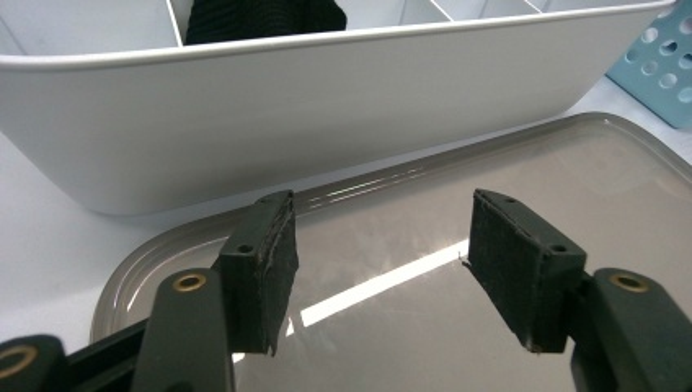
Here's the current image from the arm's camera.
Taking depth into account, what's the distance between the metal tray @ column 588, row 188 and the point at column 560, row 218 (meters)? Answer in a sentence.
A string stretched from the metal tray @ column 588, row 188 to the point at column 560, row 218 would measure 0.033 m.
How far into the scene is the metal tray @ column 588, row 188, counting from the camera (meters)? Answer in a sentence.
The depth of the metal tray @ column 588, row 188 is 0.194 m.
Camera distance of the point at column 180, row 106 (meters)? Answer in a sentence.
The point at column 180, row 106 sits 0.104 m from the camera.
What is the distance between the camera and the point at column 560, row 218 (meters)? Answer in a sentence.
From the lens, the point at column 560, row 218 is about 0.179 m away.
